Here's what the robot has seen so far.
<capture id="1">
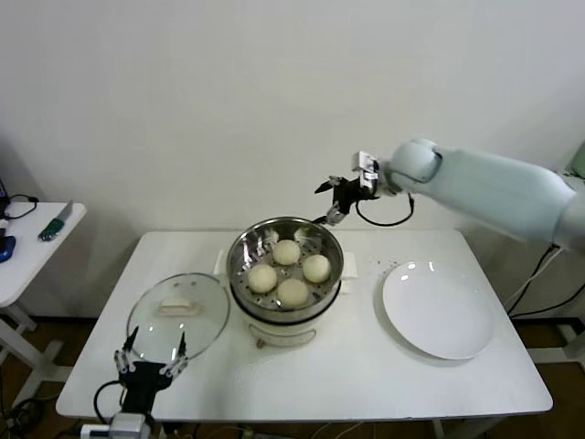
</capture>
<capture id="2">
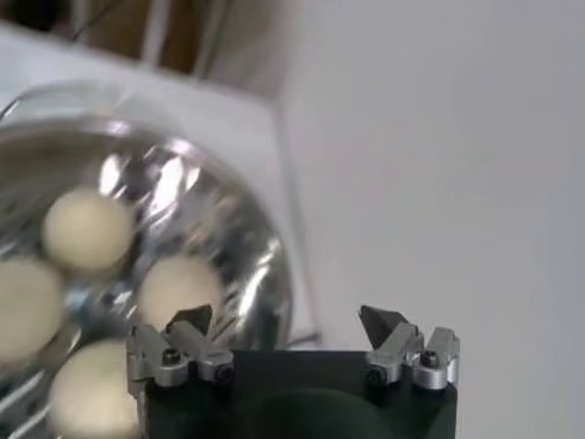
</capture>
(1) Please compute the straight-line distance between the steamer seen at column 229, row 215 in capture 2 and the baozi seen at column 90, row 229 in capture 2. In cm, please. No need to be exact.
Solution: 13
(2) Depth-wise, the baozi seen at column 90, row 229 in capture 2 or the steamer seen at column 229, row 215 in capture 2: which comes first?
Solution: baozi
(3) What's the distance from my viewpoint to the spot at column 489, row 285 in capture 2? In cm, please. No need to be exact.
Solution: 36
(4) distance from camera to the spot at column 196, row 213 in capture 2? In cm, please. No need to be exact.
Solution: 42
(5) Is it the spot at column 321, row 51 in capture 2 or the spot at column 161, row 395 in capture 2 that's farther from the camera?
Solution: spot at column 321, row 51 in capture 2
